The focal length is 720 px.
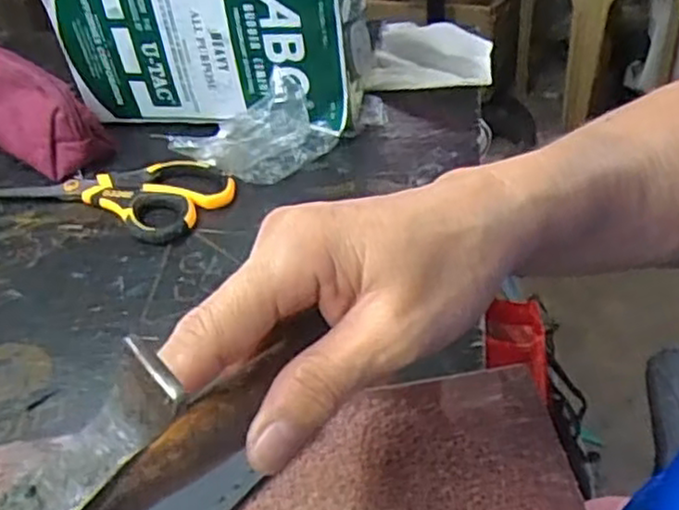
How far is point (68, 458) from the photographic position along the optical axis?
0.575 ft

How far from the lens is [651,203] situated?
0.300m

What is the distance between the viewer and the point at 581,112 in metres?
1.802

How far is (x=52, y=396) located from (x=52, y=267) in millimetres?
113

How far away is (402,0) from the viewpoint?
5.546 feet

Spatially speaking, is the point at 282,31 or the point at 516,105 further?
the point at 516,105

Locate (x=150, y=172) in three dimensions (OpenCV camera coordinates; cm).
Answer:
(-14.3, -6.2, 54.3)

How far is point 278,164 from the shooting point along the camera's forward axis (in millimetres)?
536

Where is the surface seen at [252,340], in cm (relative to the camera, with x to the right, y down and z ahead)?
(-2.7, 2.6, 22.3)

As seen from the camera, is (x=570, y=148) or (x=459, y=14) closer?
(x=570, y=148)

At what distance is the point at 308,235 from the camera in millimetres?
227

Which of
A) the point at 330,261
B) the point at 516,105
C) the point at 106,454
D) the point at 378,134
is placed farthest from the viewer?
the point at 516,105

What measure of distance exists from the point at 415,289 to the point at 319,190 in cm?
31.1

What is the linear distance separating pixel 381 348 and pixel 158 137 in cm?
42.8

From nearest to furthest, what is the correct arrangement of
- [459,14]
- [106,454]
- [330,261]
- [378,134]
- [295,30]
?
[106,454] < [330,261] < [295,30] < [378,134] < [459,14]

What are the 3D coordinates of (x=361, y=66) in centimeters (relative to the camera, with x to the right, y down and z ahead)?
(1.9, -16.4, 62.3)

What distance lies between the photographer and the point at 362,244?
0.751 feet

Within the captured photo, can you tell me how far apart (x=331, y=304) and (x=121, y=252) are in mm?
300

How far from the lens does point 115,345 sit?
430mm

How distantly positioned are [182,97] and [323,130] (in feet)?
0.392

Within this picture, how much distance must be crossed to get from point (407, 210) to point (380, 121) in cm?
34.8

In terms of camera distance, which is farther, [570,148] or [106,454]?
[570,148]

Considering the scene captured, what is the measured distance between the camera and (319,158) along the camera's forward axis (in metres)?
0.552
